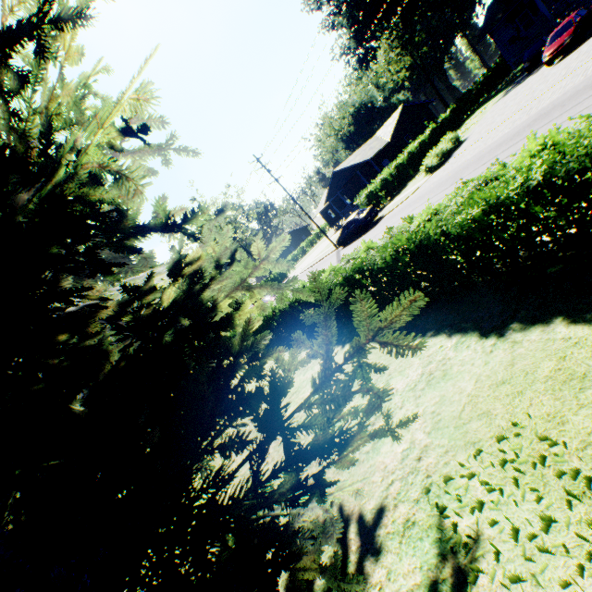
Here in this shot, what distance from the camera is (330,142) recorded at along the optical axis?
6775 centimetres

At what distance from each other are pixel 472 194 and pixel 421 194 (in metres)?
15.5

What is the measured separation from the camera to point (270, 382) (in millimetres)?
2215

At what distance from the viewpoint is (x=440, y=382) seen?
15.3ft

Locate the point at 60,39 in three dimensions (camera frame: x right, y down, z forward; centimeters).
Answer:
(-231, -252, 291)

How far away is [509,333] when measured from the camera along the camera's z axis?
14.5 ft

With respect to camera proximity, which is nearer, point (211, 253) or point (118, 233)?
point (118, 233)

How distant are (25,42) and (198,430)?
10.6 feet

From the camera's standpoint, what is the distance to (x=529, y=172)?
12.9 feet

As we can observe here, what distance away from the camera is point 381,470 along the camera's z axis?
13.7 feet

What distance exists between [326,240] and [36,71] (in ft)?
158

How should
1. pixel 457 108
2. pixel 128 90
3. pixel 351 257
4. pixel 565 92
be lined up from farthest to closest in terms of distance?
pixel 457 108 > pixel 565 92 > pixel 351 257 > pixel 128 90

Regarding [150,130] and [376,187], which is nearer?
[150,130]

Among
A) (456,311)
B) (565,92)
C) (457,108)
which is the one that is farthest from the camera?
(457,108)

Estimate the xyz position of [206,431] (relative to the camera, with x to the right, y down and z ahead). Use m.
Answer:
(-0.66, 1.00, 2.18)

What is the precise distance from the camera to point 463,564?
2680 mm

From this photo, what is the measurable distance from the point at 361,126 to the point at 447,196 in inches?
2806

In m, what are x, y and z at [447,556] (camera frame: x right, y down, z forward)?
(1.44, 2.48, 2.82)

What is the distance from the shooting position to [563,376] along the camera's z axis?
10.9 feet

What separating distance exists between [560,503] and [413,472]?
1.56 m

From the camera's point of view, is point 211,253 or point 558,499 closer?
point 558,499

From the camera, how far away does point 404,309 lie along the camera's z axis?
6.66ft

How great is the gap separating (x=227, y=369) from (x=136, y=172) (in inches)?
65.9
